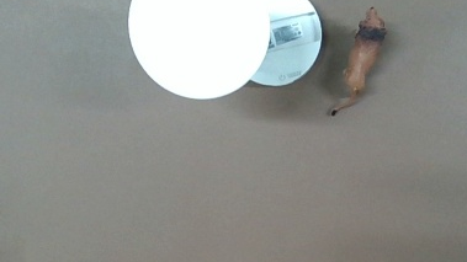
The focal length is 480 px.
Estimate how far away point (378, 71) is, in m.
0.61
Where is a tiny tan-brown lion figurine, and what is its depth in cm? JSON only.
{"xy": [370, 33], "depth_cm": 53.4}
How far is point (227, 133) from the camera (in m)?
0.64
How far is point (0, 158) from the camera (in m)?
0.66
